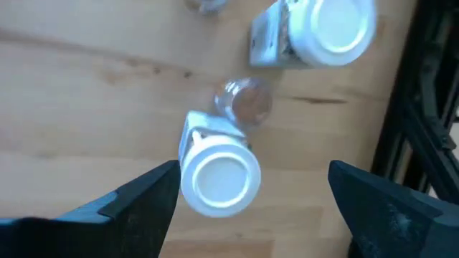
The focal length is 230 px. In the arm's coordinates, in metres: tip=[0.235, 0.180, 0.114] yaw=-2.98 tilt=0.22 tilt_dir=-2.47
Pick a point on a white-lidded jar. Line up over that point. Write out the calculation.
White-lidded jar: at (218, 175)
Where the gripper would land: (246, 154)
Offset right in the image ≈ -0.016 m
Offset up in the image ≈ -0.011 m
Image right, in the arm's axes = (cos(yaw), sin(yaw)) = (cos(-2.98), sin(-2.98)) = (-0.987, -0.161)
Image up, in the arm's axes = (-sin(yaw), cos(yaw)) = (0.161, -0.987)
Move = offset right × image right + offset up × image up = -0.016 × (-0.987, -0.161) + (-0.011) × (0.161, -0.987) = (0.014, 0.013) m
Goal = tip + move = (0.235, 0.180) + (0.014, 0.013) = (0.249, 0.193) m
Distance to move = √(0.014² + 0.013²) = 0.019 m
Lined up to begin with (within 0.02 m)? 0.019 < 0.02, so yes
